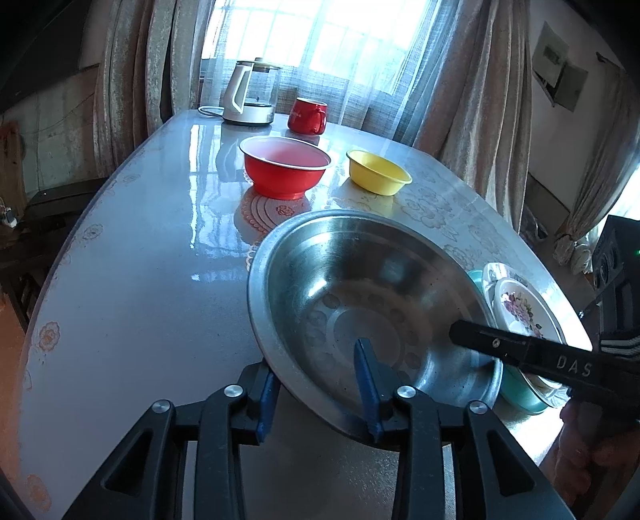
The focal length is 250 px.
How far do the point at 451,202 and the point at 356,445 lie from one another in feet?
1.795

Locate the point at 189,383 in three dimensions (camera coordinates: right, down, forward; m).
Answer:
(-0.078, 0.063, 0.124)

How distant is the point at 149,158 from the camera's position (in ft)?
0.971

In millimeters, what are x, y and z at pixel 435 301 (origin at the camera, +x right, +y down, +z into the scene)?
(99, 19, 191)

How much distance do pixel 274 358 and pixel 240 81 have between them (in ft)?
1.824

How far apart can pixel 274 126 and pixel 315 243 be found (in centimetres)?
51.3

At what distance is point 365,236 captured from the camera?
19.4 centimetres

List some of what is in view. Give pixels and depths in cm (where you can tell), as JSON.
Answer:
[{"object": "red bowl", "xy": [286, 170], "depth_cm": 23.6}, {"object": "red mug", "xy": [308, 116], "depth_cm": 48.8}, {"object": "yellow bowl", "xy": [378, 172]}, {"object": "steel bowl", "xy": [360, 296], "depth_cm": 19.8}, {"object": "glass kettle", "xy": [250, 94]}, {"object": "round table", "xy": [140, 280], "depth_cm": 15.9}]

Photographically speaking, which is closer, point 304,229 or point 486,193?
point 304,229

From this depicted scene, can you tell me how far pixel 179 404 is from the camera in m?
0.113

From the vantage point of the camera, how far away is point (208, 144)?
37.1 centimetres

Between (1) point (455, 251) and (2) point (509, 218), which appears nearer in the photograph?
(1) point (455, 251)

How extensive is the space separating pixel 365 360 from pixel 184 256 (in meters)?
0.170

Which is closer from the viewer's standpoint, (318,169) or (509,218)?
(318,169)

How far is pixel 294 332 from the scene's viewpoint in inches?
6.24

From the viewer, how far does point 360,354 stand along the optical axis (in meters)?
0.105

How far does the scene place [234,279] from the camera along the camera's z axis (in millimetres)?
187

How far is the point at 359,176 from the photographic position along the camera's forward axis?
14.11 inches
